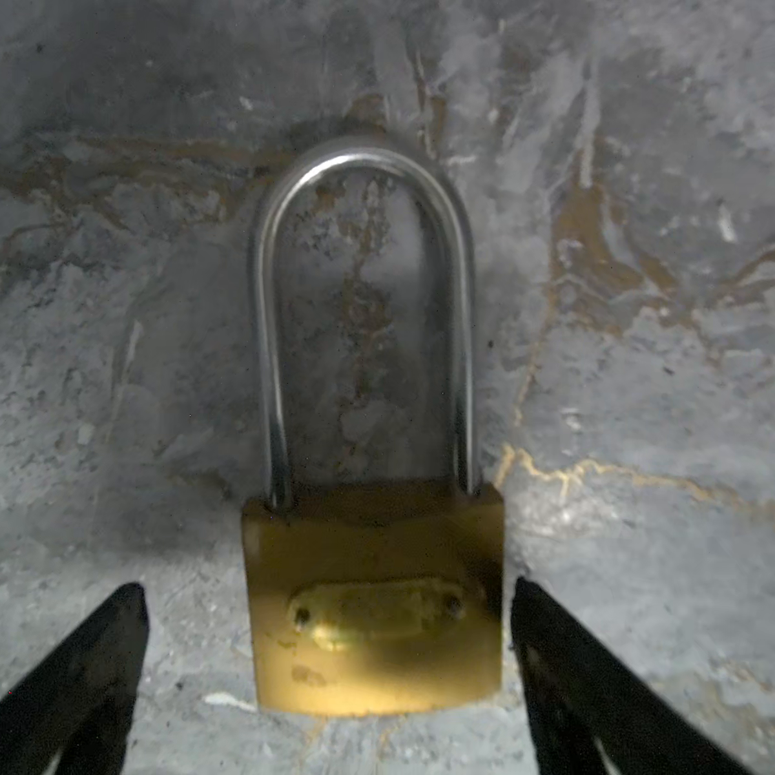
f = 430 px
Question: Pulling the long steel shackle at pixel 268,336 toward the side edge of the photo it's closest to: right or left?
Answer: Left.

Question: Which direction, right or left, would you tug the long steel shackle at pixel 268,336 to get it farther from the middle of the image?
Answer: Left.

